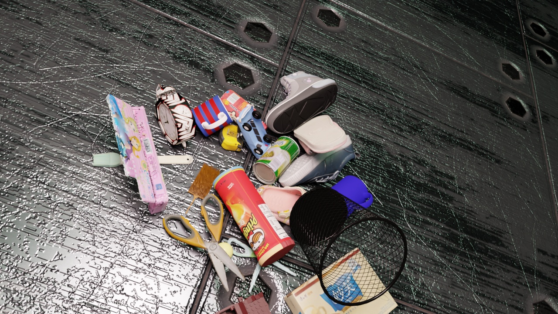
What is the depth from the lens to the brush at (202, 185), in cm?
91.5
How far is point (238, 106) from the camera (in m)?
1.00
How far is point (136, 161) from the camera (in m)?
0.80
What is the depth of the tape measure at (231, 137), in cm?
100.2
